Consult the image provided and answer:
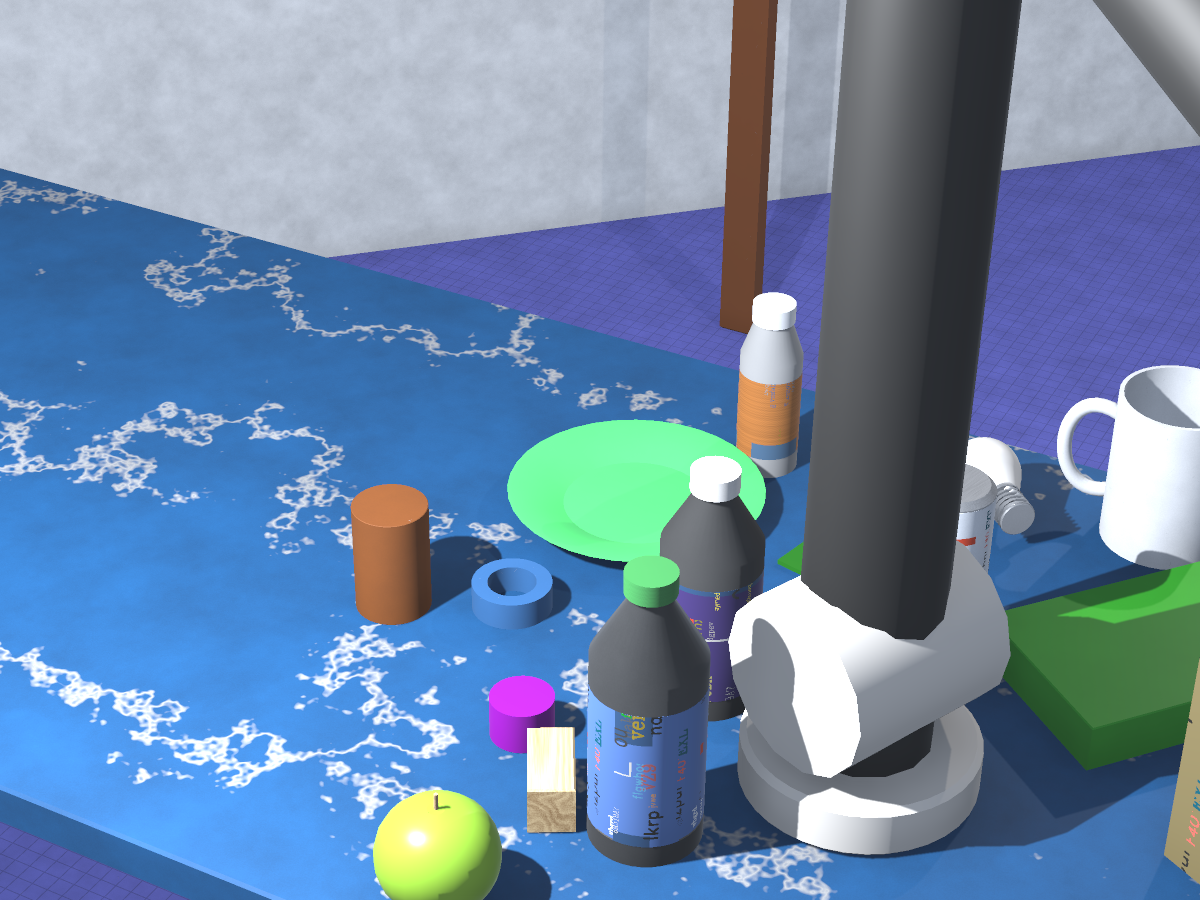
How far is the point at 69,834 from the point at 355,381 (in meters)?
0.51

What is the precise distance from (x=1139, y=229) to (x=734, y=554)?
107.71 inches

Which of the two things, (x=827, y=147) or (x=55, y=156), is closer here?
(x=55, y=156)

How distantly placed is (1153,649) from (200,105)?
2.48 meters

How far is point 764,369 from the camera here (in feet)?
5.39

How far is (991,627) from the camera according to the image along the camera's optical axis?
1.34 m

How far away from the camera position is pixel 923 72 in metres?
1.13

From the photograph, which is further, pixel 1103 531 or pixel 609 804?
pixel 1103 531

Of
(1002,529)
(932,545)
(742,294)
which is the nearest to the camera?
(932,545)

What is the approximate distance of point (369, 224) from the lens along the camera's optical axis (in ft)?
12.64

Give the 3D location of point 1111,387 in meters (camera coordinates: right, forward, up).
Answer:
(0.756, 3.543, 0.092)

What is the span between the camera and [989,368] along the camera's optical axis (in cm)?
358.6

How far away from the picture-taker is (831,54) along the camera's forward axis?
3939 mm

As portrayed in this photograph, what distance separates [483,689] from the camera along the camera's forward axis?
1483 millimetres

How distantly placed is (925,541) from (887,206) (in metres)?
0.20

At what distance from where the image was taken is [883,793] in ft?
4.43

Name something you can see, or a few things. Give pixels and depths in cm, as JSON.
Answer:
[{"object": "bottle", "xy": [770, 386], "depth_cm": 164.9}, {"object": "block", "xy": [551, 780], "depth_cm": 136.1}]

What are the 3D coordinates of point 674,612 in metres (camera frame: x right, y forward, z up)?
(0.040, 1.286, -0.087)
